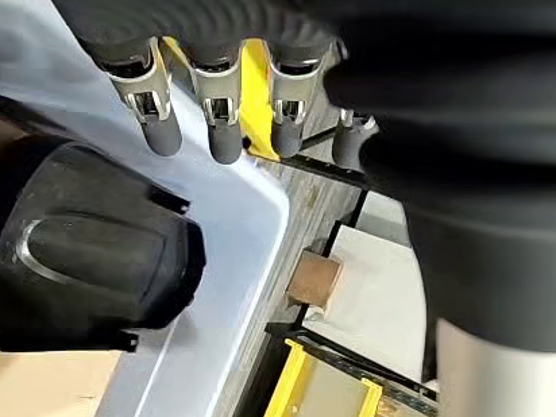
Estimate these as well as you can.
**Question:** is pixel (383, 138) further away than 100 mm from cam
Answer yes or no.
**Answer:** no

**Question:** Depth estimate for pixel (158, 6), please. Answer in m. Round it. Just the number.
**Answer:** 0.08

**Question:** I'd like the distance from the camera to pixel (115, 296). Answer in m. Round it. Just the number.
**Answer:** 0.29

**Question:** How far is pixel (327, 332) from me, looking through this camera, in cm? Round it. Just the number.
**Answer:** 135

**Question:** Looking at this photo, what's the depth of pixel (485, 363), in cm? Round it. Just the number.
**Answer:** 6

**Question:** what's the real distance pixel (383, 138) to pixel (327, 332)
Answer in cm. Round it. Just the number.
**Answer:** 136

